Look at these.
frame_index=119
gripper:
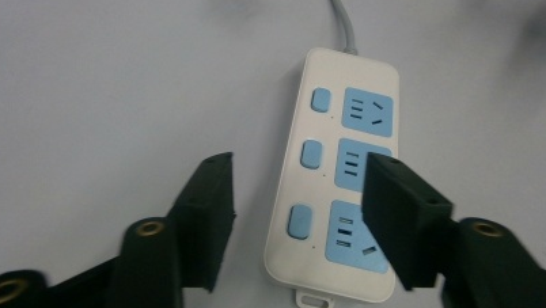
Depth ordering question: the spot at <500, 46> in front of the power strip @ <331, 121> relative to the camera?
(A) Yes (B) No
B
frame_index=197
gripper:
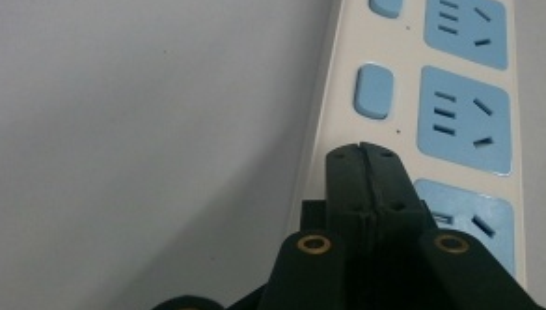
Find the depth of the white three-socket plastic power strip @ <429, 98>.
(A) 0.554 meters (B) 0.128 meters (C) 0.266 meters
B
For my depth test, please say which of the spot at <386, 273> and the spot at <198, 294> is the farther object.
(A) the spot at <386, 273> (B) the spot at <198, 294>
B
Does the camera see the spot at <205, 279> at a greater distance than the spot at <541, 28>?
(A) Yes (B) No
B
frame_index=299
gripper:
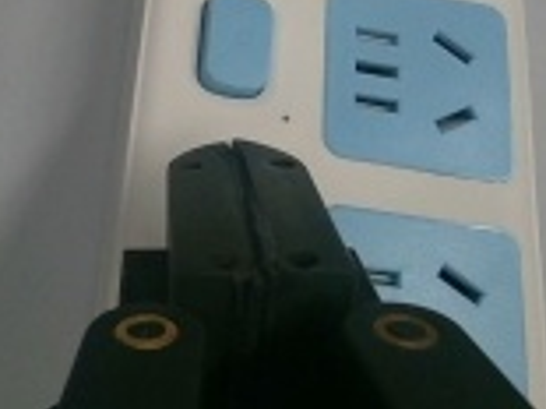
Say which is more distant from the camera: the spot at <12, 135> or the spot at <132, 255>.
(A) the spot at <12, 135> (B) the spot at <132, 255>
A
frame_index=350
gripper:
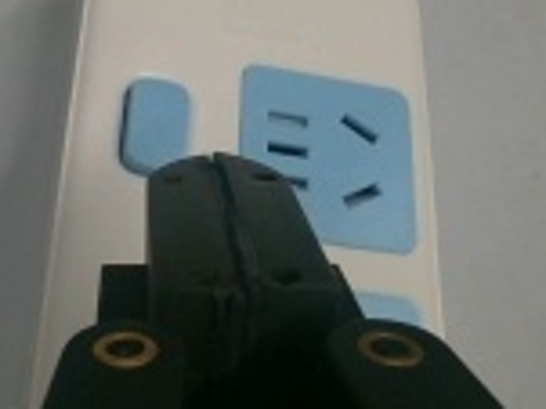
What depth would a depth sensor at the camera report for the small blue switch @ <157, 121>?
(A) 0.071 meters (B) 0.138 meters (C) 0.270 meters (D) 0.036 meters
B
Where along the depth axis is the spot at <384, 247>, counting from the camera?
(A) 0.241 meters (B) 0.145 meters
B
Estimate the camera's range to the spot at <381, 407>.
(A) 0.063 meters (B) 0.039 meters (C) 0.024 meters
A
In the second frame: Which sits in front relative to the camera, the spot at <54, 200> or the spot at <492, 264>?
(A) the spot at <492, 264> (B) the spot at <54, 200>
A
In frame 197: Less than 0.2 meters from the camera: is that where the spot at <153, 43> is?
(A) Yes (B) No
A
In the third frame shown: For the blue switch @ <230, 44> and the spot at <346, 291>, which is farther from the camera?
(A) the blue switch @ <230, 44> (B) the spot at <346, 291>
A
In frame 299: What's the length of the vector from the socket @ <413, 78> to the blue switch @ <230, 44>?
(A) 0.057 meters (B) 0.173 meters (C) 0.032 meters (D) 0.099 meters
C
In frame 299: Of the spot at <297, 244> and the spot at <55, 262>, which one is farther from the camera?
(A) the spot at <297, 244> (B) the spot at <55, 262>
B
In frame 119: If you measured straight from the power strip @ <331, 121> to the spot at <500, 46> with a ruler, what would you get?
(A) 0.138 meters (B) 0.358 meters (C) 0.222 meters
C
